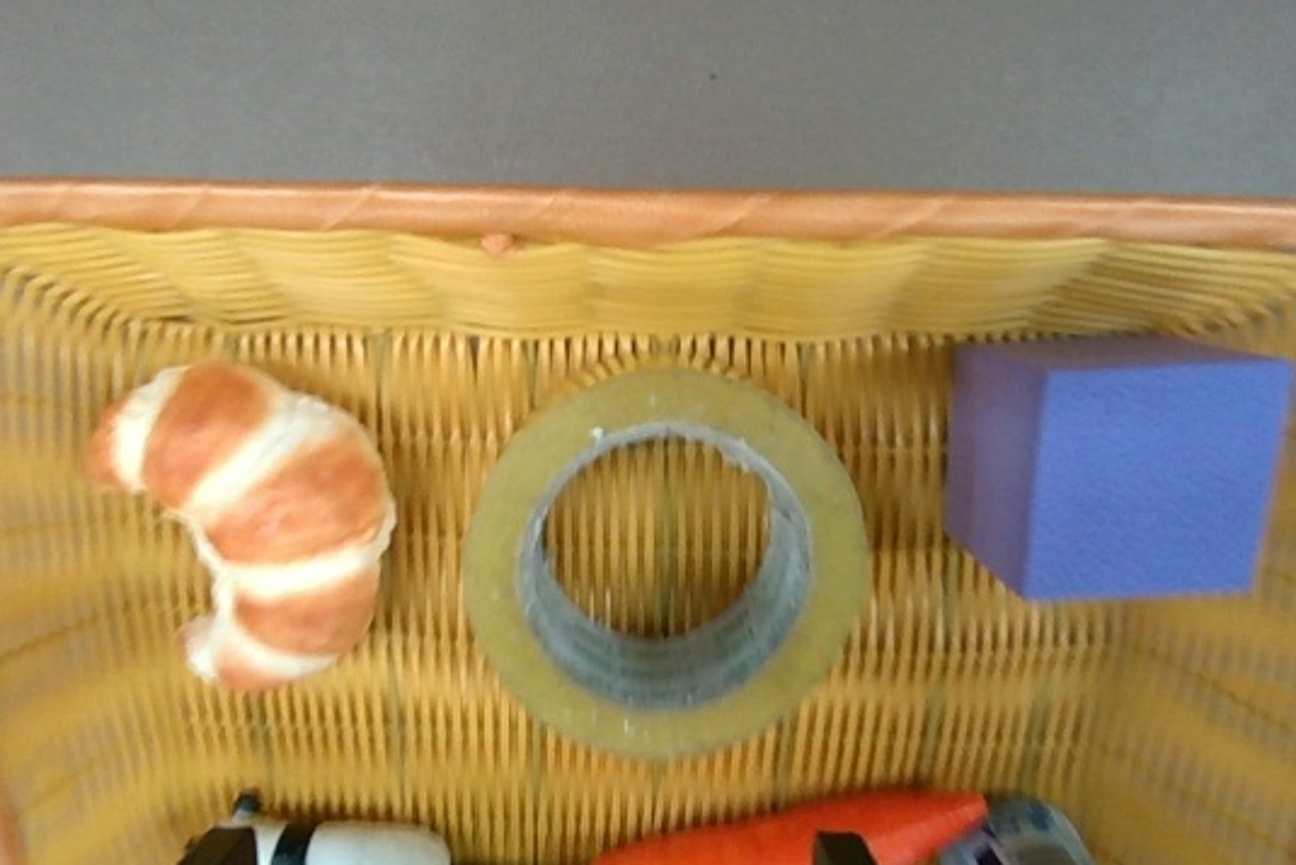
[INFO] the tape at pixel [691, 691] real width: 10.8 centimeters
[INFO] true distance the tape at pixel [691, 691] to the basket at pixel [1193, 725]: 16.3 centimeters
